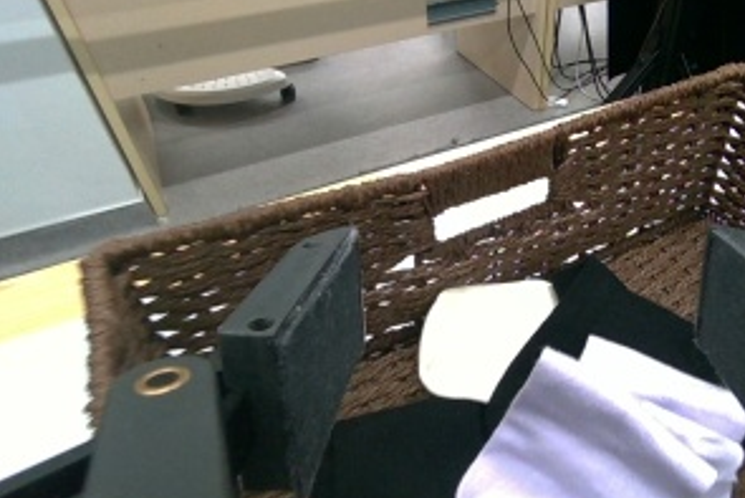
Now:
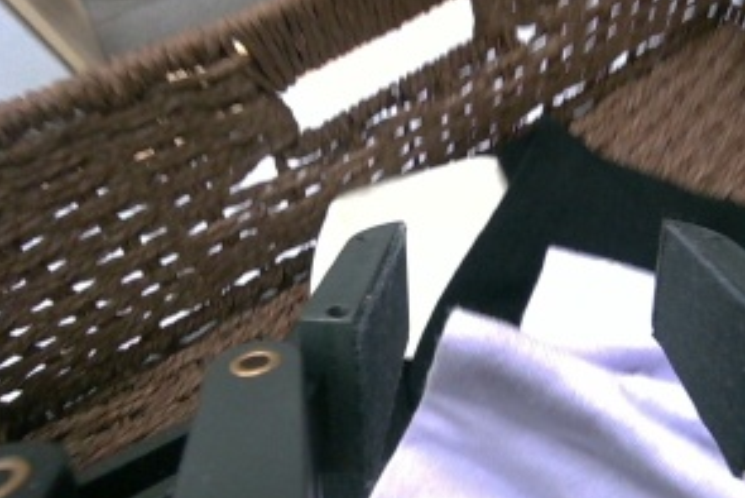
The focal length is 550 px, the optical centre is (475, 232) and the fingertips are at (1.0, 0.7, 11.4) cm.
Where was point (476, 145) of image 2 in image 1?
[531, 273]
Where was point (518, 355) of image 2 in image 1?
[583, 384]
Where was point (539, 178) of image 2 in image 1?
[584, 293]
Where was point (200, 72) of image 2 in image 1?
[399, 197]
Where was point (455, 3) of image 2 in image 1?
[541, 180]
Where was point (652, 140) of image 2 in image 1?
[654, 285]
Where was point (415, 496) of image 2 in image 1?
[487, 492]
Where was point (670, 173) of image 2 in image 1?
[666, 307]
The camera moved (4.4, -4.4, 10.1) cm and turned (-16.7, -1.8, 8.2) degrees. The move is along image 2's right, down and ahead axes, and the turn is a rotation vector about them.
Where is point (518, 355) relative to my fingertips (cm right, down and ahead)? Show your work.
In image 1: (583, 384)
Lens distortion: small
Without the rotation = (583, 384) rotated by (16.7, 1.8, -8.2) degrees = (606, 203)
Parallax in y = 203 - 355 = -152 px
Pixels from centre = 203 - 232 = -29 px
Depth = (focal length · move down - pixels from centre · move ahead) / parallax = (550 · (-4.4) - (-29) · 10.1) / (-152) = (-2420 - (-292.9)) / (-152) = -2127.1 / (-152) = 14.0 cm
Right of the camera = (x - centre x) · depth / focal length = (518 - 475) · 14.0 / 550 = 1.1 cm
Down from the camera = (y - centre y) · depth / focal length = (355 - 232) · 14.0 / 550 = 3.1 cm
From the fingertips = (right, down, depth) - fingertips = (1.1, 3.1, 14.0) - (1.0, 0.7, 11.4) = (0.1, 2.4, 2.6) cm
Between the fingers? no
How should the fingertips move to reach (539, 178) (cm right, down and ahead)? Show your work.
In image 1: (584, 293)
Lens distortion: small
Without the rotation = (584, 293) rotated by (16.7, 1.8, -8.2) degrees = (600, 114)
Parallax in y = 114 - 178 = -64 px
Pixels from centre = 114 - 232 = -118 px
Depth = (focal length · move down - pixels from centre · move ahead) / parallax = (550 · (-4.4) - (-118) · 10.1) / (-64) = (-2420 - (-1191.8)) / (-64) = -1228.2 / (-64) = 19.2 cm
Right of the camera = (x - centre x) · depth / focal length = (539 - 475) · 19.2 / 550 = 2.2 cm
Down from the camera = (y - centre y) · depth / focal length = (178 - 232) · 19.2 / 550 = -1.9 cm
From the fingertips = (right, down, depth) - fingertips = (2.2, -1.9, 19.2) - (1.0, 0.7, 11.4) = (1.2, -2.6, 7.8) cm
Between the fingers? no
